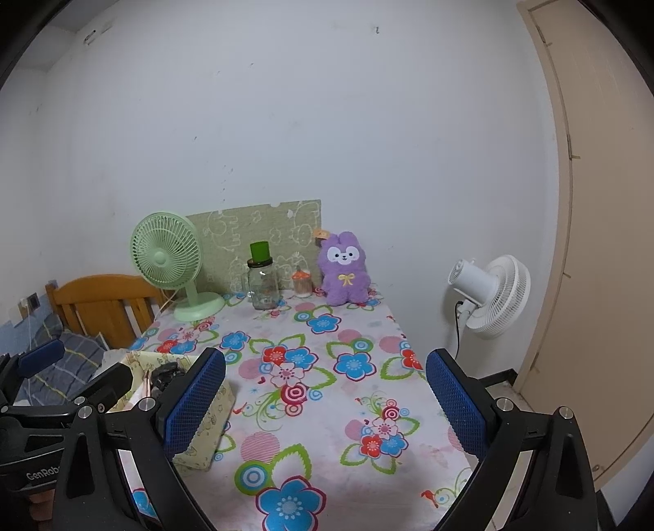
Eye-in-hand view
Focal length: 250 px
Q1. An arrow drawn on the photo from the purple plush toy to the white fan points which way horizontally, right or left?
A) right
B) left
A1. A) right

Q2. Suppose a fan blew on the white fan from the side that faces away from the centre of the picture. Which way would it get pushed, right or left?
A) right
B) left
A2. B) left

